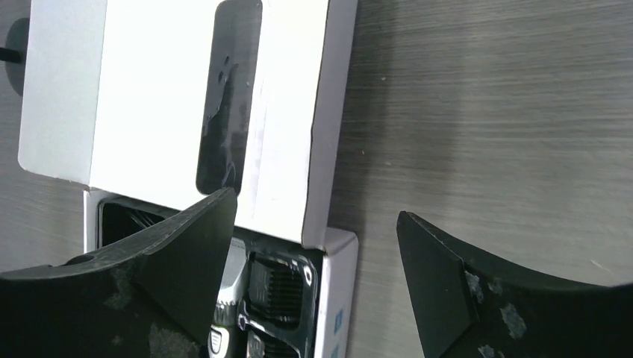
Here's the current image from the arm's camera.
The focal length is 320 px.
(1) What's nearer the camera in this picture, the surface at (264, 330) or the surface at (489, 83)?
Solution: surface at (489, 83)
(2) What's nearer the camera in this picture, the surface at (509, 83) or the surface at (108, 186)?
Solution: surface at (509, 83)
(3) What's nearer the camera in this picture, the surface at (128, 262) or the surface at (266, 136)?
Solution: surface at (128, 262)
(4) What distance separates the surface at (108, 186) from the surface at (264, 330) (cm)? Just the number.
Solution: 19.9
